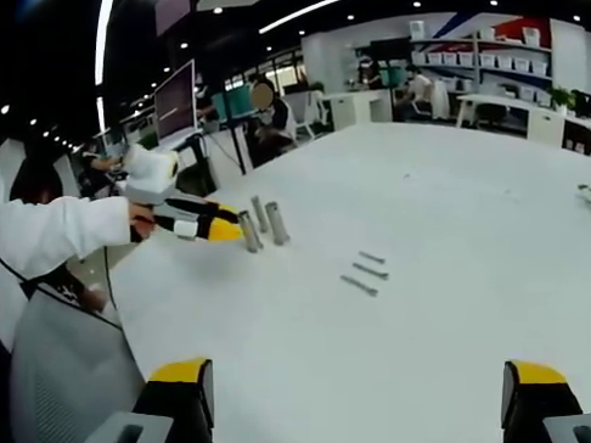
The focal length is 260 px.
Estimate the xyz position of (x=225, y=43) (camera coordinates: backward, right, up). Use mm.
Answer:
(-1616, -612, 1385)

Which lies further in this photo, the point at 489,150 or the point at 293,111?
the point at 293,111

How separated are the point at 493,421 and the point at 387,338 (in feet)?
0.419

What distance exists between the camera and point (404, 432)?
131 mm

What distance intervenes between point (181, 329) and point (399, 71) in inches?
169.51

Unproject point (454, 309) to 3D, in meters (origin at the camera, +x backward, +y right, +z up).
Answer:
(-0.213, 0.157, -0.087)

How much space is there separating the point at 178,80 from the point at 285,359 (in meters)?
0.901

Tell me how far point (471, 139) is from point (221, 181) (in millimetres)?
1946

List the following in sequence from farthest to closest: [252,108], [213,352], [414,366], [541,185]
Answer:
[252,108]
[541,185]
[213,352]
[414,366]

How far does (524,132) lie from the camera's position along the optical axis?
2.509 metres

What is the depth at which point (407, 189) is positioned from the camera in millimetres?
459

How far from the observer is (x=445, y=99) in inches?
129.37

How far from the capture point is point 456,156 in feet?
1.865

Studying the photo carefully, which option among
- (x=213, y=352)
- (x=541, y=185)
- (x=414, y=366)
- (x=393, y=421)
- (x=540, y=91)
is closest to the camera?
(x=393, y=421)

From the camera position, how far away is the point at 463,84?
12.007ft

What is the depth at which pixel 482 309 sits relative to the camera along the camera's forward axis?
0.652ft

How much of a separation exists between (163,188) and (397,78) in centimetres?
414.9

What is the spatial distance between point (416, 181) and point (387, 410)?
43.5 centimetres

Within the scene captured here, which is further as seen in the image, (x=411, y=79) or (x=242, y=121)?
(x=411, y=79)

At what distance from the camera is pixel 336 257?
338 millimetres

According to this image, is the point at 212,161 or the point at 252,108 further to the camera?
the point at 212,161

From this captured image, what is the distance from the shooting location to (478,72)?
10.904ft

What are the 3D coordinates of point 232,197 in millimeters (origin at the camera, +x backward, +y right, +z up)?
(-642, -159, 61)
